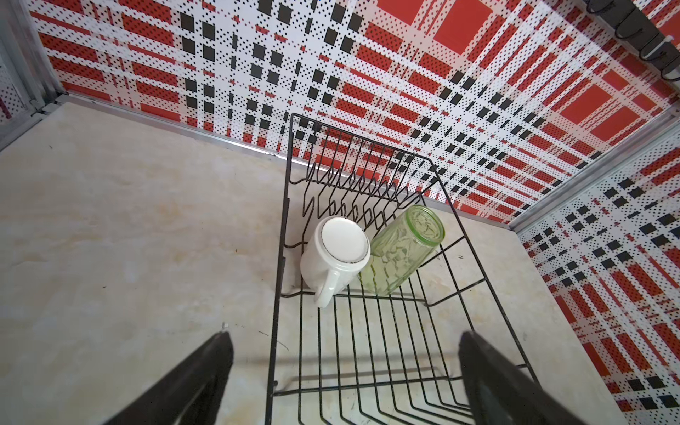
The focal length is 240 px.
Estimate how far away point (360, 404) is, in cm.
31.0
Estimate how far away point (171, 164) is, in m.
0.411
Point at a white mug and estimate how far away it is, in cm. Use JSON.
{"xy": [336, 254], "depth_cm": 30.5}
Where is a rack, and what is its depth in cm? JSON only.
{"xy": [374, 368], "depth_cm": 34.5}
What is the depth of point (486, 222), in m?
0.761
